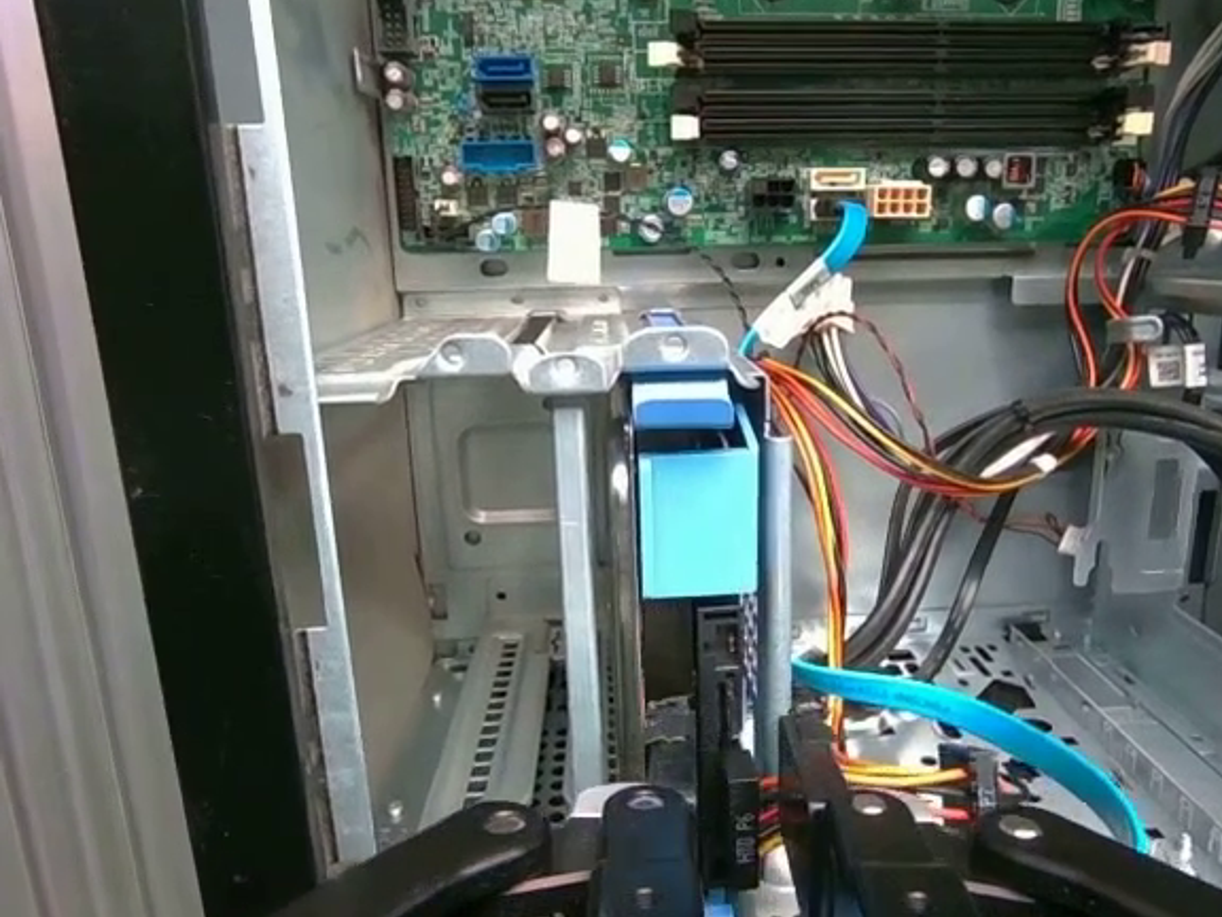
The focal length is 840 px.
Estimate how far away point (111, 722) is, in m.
0.319
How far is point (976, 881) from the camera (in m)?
0.100
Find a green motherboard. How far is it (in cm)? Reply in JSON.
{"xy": [864, 56], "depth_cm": 26.2}
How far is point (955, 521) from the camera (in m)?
0.321
